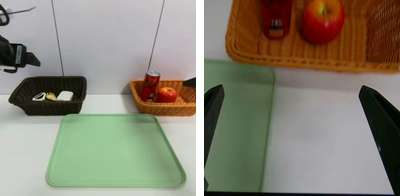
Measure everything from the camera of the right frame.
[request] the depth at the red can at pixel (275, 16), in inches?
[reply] The camera is 11.6 inches from the red can at pixel (275, 16).
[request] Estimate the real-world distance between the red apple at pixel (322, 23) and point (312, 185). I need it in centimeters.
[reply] ~28.2 centimeters
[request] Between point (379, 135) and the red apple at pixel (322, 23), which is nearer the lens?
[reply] That would be point (379, 135).
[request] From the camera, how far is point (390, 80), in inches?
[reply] Close to 15.1 inches.
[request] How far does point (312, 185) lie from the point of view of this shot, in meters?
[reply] The camera is 0.315 meters from point (312, 185).
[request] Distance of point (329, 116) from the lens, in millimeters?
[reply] Close to 351 millimeters.
